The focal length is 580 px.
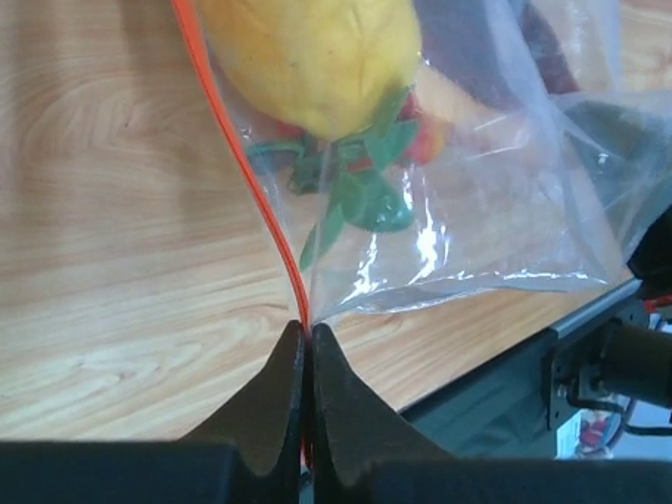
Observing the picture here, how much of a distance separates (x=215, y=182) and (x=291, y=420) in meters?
0.163

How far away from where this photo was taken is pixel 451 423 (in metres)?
0.377

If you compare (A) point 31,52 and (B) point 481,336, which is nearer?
(A) point 31,52

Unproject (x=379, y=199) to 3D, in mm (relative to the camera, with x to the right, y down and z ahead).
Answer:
(14, -17, 192)

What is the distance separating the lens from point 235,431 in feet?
0.263

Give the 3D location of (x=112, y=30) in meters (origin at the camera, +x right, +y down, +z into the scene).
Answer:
(-0.078, -0.078, 0.198)

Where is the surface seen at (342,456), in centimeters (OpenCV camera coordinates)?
(0.1, 2.5, 7.0)

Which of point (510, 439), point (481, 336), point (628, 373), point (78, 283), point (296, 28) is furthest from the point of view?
point (628, 373)

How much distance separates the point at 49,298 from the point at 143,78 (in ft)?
0.281

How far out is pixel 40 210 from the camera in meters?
0.190

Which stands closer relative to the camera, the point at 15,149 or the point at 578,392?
the point at 15,149

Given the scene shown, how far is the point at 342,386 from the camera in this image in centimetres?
10.1

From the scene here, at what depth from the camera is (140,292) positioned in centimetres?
21.8

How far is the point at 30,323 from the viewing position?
7.56 inches

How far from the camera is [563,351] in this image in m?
0.461

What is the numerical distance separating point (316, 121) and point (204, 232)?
7.6cm

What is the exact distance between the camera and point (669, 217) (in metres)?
0.249

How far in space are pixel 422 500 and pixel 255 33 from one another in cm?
16.7

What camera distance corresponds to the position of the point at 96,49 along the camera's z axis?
0.195 m

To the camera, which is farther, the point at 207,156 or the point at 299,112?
the point at 207,156

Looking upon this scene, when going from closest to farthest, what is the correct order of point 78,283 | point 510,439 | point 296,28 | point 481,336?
1. point 296,28
2. point 78,283
3. point 481,336
4. point 510,439

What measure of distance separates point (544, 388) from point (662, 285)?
0.745ft

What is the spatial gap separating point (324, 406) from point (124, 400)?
155mm
